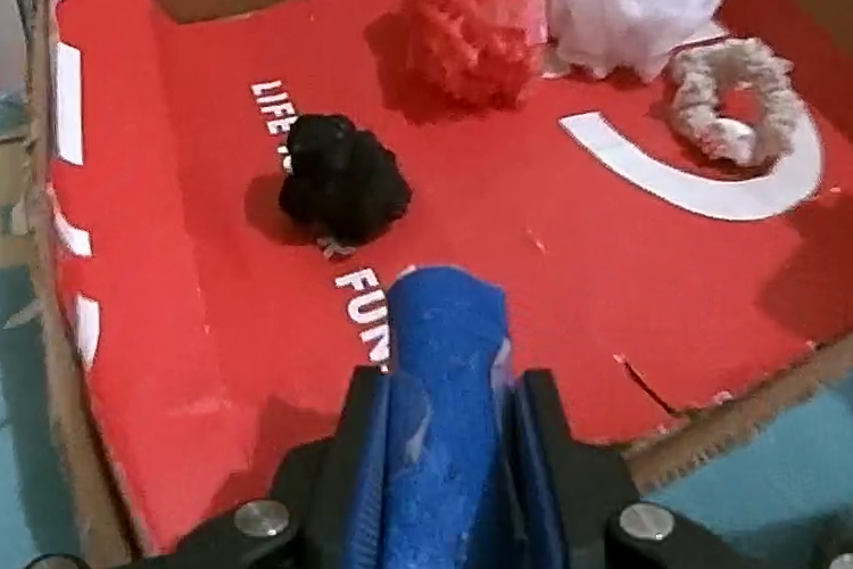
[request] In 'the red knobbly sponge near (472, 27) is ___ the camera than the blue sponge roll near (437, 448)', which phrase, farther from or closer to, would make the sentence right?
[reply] Farther from.
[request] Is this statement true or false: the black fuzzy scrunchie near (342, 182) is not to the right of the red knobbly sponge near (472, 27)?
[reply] True.
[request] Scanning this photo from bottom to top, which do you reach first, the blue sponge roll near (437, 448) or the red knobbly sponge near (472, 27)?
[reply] The blue sponge roll.
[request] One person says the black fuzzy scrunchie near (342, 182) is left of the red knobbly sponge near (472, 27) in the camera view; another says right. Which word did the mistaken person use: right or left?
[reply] Right.
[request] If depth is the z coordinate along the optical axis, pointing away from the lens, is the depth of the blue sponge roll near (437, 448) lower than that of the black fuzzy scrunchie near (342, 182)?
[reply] Yes.
